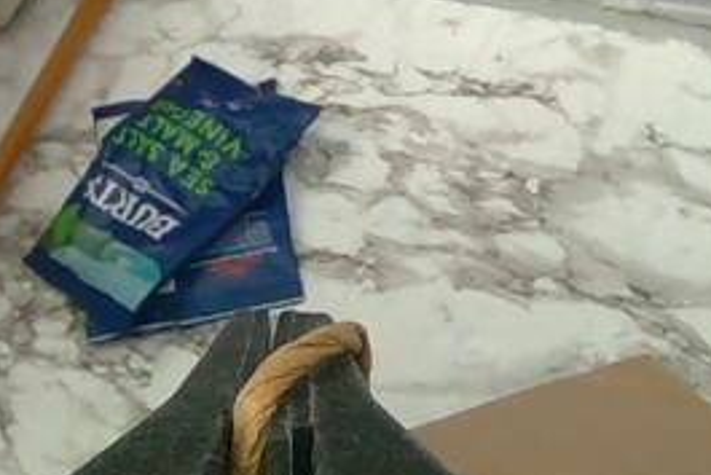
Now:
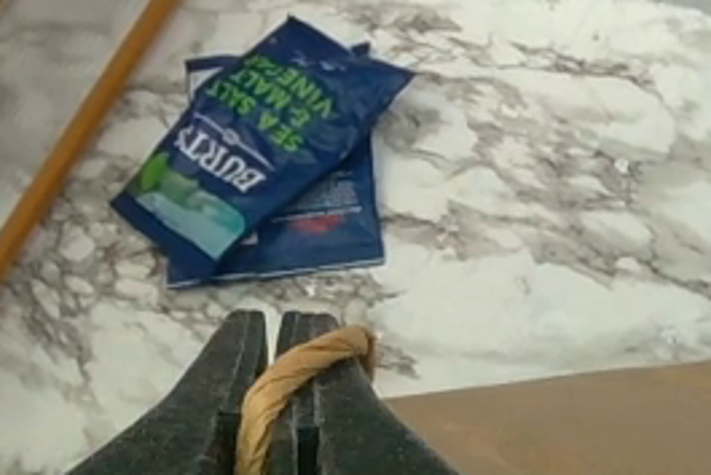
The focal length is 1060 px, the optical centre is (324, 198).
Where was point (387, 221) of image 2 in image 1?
[304, 258]
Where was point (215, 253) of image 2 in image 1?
[132, 304]
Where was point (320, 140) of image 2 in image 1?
[231, 182]
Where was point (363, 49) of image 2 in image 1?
[270, 86]
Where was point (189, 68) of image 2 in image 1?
[96, 116]
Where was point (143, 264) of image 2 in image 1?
[61, 320]
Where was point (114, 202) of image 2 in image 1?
[27, 258]
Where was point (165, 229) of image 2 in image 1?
[80, 283]
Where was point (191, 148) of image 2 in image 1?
[102, 199]
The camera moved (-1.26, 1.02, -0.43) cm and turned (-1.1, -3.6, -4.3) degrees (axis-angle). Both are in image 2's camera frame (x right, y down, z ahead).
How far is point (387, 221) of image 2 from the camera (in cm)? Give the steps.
In image 1: (304, 258)
Lens distortion: small
With the camera's turn undone = (304, 258) rotated by (1.1, 3.6, 4.3) degrees = (367, 238)
Parallax in x = 367 - 387 = -20 px
Pixels from centre = 367 - 324 = 43 px
Depth = (focal length · move right - pixels from centre · move ahead) / parallax = (1060 · (-1.26) - 43 · (-0.43)) / (-20) = (-1335.6 - (-18.49)) / (-20) = -1317.11 / (-20) = 65.9 cm
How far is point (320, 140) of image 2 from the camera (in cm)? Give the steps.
In image 1: (231, 182)
Lens distortion: small
With the camera's turn undone = (231, 182) rotated by (1.1, 3.6, 4.3) degrees = (300, 157)
Parallax in x = 300 - 320 = -20 px
Pixels from centre = 300 - 324 = -24 px
Depth = (focal length · move right - pixels from centre · move ahead) / parallax = (1060 · (-1.26) - (-24) · (-0.43)) / (-20) = (-1335.6 - 10.32) / (-20) = -1345.92 / (-20) = 67.3 cm
